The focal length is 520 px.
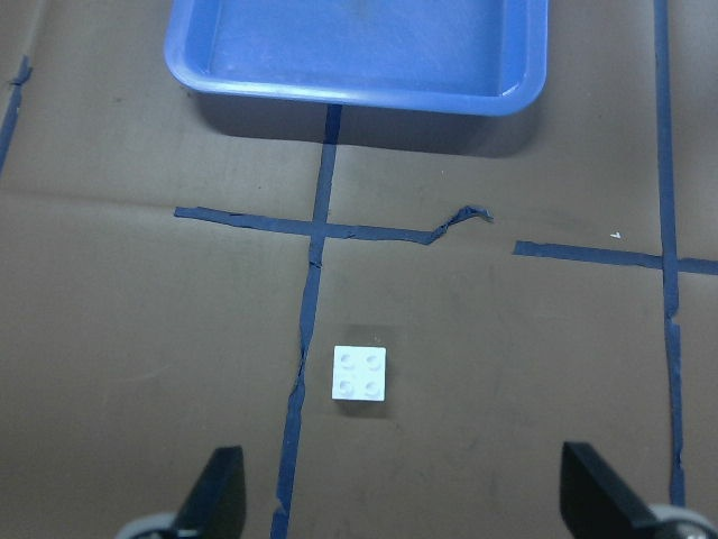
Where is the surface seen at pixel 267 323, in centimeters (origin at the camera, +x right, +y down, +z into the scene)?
(-6.5, 3.9, 34.6)

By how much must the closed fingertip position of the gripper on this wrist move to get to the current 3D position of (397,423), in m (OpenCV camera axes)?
(0.010, 0.040, 0.170)

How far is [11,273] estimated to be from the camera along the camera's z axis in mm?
356

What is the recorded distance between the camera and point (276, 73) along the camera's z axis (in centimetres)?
38.9

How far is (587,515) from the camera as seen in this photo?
0.128m

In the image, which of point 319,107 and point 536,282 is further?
point 319,107

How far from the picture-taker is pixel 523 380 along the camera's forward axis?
13.19 inches

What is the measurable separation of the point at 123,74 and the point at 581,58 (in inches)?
13.66

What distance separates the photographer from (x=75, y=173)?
14.70 inches

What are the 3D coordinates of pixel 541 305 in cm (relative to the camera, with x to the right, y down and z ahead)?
(11.7, 2.7, 34.6)

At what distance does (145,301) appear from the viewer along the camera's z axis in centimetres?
35.0

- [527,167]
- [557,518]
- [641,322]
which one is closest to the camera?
[557,518]

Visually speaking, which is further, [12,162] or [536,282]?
[12,162]

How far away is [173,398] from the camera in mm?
335

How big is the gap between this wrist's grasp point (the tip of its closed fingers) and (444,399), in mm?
180

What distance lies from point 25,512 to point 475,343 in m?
0.302

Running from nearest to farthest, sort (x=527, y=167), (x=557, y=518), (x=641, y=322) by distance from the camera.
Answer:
1. (x=557, y=518)
2. (x=641, y=322)
3. (x=527, y=167)

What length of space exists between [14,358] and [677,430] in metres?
0.432

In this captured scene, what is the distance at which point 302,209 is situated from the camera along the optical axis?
0.364m

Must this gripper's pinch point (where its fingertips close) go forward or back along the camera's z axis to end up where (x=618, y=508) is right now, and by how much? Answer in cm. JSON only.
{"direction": "back", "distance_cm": 4.7}

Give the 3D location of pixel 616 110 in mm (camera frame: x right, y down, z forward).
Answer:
(184, -114, 381)

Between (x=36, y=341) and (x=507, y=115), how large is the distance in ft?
1.192

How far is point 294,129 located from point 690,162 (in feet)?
0.939

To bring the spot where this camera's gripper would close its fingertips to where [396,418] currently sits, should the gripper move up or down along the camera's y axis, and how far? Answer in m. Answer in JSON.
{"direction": "down", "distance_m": 0.037}

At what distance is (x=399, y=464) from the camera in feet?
1.062

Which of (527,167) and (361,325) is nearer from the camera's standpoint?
(361,325)

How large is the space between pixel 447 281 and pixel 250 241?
0.138m
